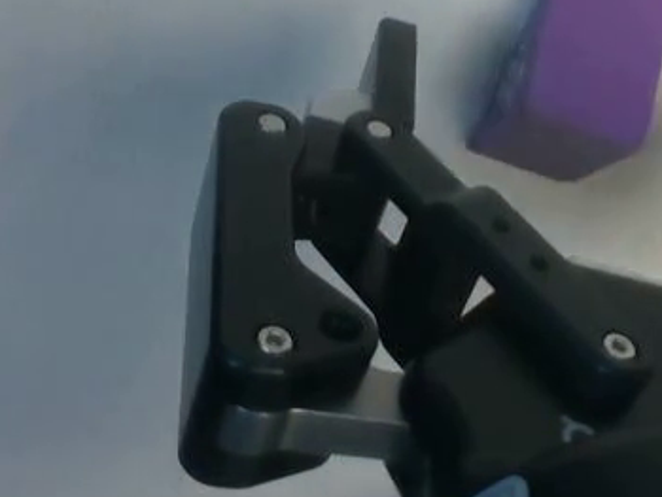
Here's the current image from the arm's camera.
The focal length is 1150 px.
How far are pixel (72, 276) and the block at (577, 59) from each other, in m? Format: JSON
=> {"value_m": 0.152}
How far are pixel (504, 271) and pixel (114, 361) from each other, in m? Format: JSON
=> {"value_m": 0.211}
How far are pixel (254, 303) and pixel (335, 223) from each other, in m? Format: JSON
=> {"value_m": 0.041}
How far are pixel (454, 95) and pixel (127, 165) from each other, in m? Format: JSON
=> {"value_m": 0.086}
